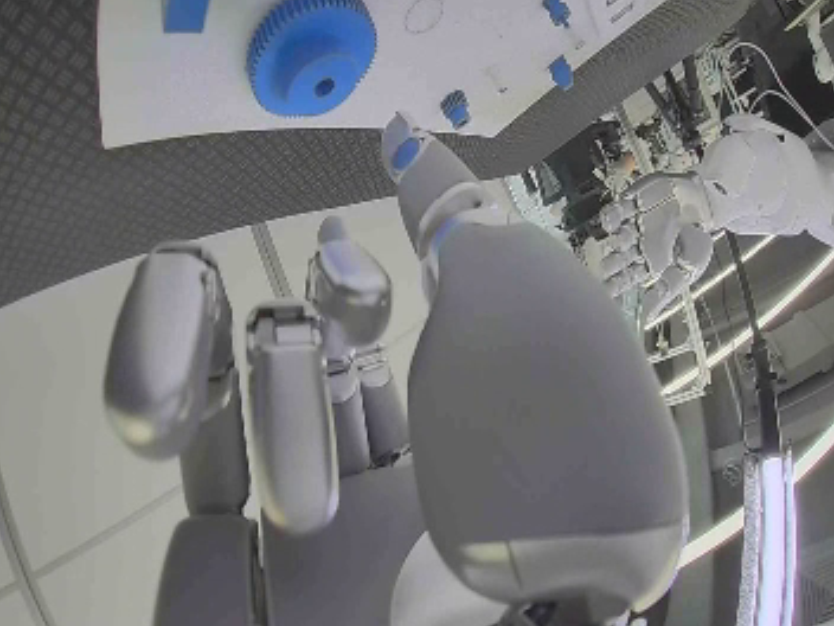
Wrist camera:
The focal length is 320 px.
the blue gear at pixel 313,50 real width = 5.8 cm
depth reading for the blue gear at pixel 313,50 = 11.3 cm
